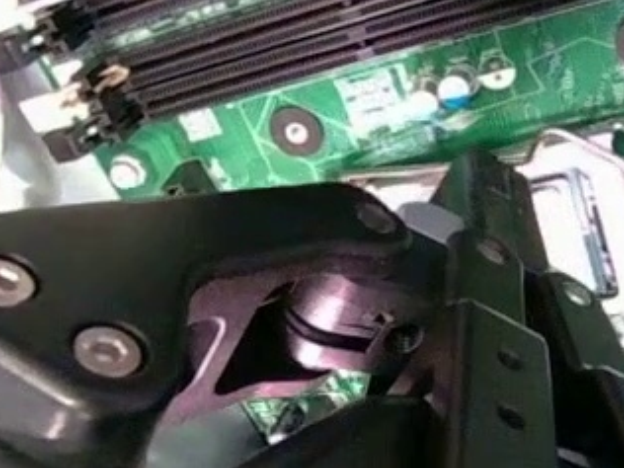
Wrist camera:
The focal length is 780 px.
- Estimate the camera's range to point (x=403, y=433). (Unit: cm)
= 8.4
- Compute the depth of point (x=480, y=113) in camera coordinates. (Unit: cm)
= 16.0
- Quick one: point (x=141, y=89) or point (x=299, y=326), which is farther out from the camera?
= point (x=141, y=89)
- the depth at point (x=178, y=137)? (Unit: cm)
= 18.3
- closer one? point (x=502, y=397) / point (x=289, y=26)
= point (x=502, y=397)
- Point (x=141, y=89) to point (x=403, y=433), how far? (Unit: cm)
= 11.1
